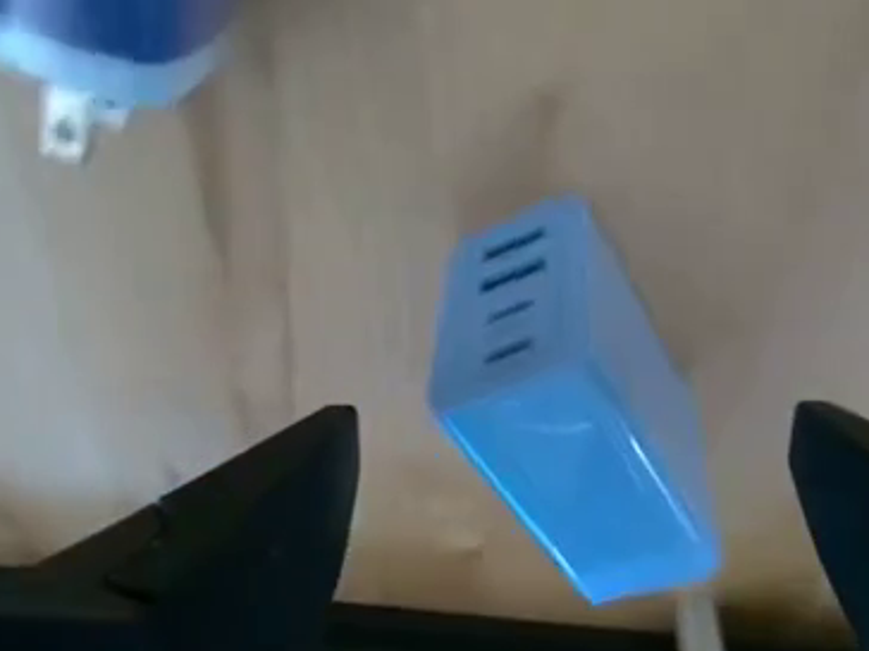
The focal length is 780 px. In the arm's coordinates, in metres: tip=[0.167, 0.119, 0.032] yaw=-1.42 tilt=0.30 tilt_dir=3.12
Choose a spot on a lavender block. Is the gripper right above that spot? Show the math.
Lavender block: at (576, 442)
Spot straight below the gripper: (587, 436)
Gap right in the picture ≈ -0.001 m
Gap up in the picture ≈ 0.000 m
Picture right, in the arm's axes = (cos(yaw), sin(yaw)) = (cos(-1.42), sin(-1.42)) = (0.150, -0.989)
Picture up, in the arm's axes = (-sin(yaw), cos(yaw)) = (0.989, 0.150)
Move = gap right × picture right + gap up × picture up = -0.001 × (0.150, -0.989) + 0.000 × (0.989, 0.150) = (0.000, 0.001) m
Goal = tip + move = (0.167, 0.119) + (0.000, 0.001) = (0.167, 0.120) m
Distance to move = √(0.000² + 0.001²) = 0.001 m
Lined up (within 0.02 m)? 0.001 < 0.02, so yes
